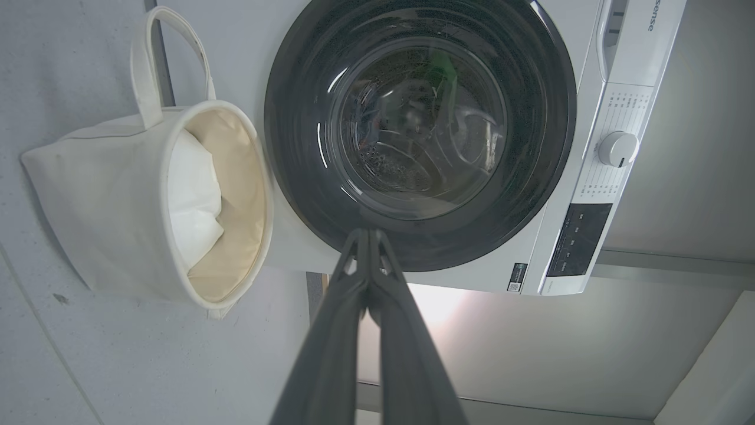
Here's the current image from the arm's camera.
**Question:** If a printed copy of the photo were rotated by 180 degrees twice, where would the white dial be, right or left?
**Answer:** right

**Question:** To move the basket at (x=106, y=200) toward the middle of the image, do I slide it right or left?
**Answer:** right

